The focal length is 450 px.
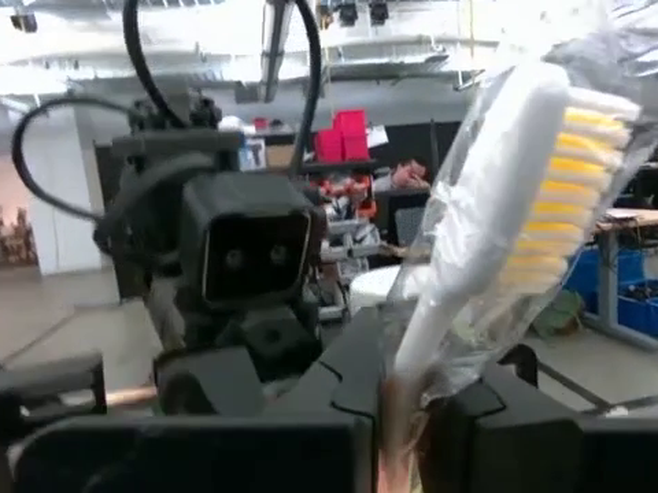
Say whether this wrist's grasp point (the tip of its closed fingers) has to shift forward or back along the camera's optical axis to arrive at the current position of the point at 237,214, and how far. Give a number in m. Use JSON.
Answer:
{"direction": "forward", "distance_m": 0.063}

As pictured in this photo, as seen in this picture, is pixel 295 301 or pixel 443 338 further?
pixel 295 301

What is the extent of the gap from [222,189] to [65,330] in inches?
164.73

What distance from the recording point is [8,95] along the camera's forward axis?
4.525 metres

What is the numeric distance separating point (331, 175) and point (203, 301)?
6.766 feet

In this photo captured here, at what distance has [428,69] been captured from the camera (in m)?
4.923

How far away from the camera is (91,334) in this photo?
11.604 feet

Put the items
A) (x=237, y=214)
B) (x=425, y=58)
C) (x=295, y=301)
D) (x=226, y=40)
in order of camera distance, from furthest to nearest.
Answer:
(x=425, y=58), (x=226, y=40), (x=295, y=301), (x=237, y=214)

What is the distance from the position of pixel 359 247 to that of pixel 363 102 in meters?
3.159

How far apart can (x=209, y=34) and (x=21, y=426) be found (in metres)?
4.785

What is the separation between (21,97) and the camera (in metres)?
4.575

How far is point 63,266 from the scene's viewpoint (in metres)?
4.951

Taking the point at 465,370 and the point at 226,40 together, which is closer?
the point at 465,370

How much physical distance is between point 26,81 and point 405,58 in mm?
3897

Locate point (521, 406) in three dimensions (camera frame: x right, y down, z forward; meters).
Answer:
(0.026, 0.022, 0.059)

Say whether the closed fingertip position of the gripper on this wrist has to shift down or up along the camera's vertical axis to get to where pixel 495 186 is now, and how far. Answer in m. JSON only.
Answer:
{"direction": "up", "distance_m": 0.027}

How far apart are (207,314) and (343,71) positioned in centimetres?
498.1

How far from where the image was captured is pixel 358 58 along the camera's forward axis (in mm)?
4692

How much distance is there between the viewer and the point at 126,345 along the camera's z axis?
10.600 ft

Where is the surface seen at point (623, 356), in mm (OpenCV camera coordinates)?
(1650, 619, 2394)

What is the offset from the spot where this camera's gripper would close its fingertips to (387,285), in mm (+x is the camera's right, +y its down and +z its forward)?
(35, 14, 266)

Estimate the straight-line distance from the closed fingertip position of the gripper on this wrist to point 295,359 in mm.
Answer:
91

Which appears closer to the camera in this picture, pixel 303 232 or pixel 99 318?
pixel 303 232

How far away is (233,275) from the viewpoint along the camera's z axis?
183mm

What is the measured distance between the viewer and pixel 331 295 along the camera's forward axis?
89.49 inches

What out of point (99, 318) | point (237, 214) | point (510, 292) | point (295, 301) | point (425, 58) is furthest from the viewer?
point (425, 58)

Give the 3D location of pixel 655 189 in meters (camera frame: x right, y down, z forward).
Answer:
(3.386, -0.590, 4.411)
